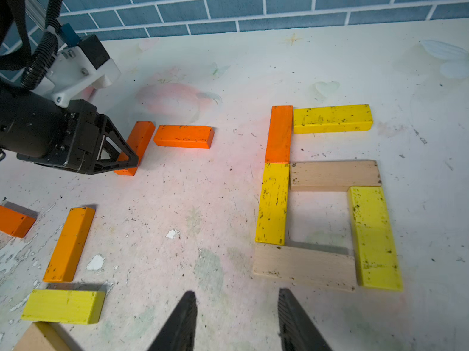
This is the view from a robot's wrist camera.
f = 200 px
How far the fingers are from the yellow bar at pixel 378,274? roughly 5.9 inches
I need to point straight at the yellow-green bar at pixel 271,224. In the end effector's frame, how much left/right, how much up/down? 1.6 inches right and 1.7 inches down
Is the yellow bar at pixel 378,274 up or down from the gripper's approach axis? down
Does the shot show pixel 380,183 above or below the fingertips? above
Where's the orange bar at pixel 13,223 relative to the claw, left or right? left
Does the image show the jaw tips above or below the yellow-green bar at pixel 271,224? below
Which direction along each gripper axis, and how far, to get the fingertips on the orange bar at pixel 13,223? 12.5 inches left, 3.5 inches down and 6.7 inches forward
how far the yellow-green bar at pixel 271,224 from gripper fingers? roughly 4.8 inches
